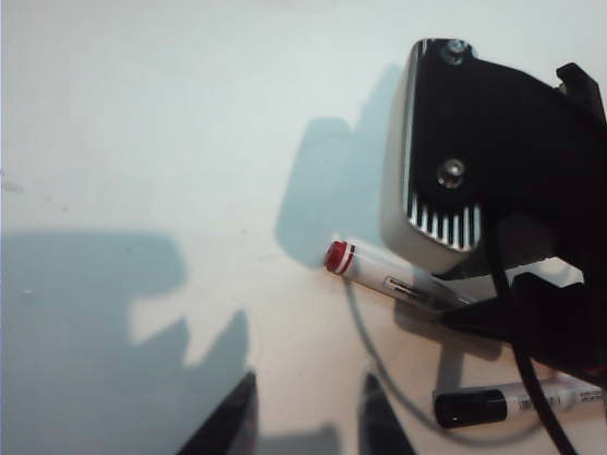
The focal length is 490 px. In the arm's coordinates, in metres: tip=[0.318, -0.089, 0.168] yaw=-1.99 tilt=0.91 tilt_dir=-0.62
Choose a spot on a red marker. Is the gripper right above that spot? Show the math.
Red marker: at (405, 283)
Where the gripper would land: (255, 389)
Error right in the image ≈ 0.068 m
Error up in the image ≈ 0.050 m
Image right, in the arm's axes = (cos(yaw), sin(yaw)) = (cos(-1.99), sin(-1.99)) = (-0.407, -0.913)
Image up, in the arm's axes = (-sin(yaw), cos(yaw)) = (0.913, -0.407)
Move = error right × image right + error up × image up = 0.068 × (-0.407, -0.913) + 0.050 × (0.913, -0.407) = (0.018, -0.082) m
New position = tip + move = (0.318, -0.089) + (0.018, -0.082) = (0.336, -0.171) m
Length of the move = √(0.018² + (-0.082)²) = 0.084 m
Lined up (within 0.02 m)? 0.084 ≥ 0.02, so no
